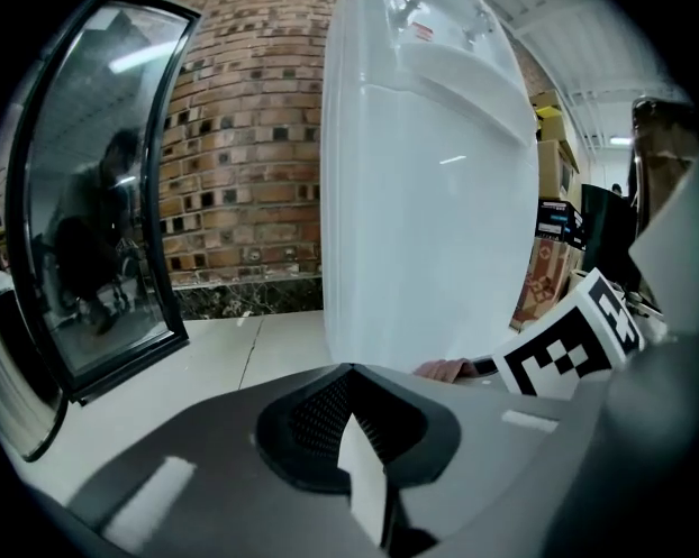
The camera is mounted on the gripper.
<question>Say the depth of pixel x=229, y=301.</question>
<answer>47.8 centimetres.</answer>
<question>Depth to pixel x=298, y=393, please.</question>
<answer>6.5 centimetres or so.</answer>
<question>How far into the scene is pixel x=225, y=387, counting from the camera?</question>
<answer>I'd say 25.2 centimetres.</answer>
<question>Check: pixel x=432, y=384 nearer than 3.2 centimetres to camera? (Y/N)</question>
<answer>N</answer>
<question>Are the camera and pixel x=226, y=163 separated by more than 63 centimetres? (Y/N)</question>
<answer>N</answer>
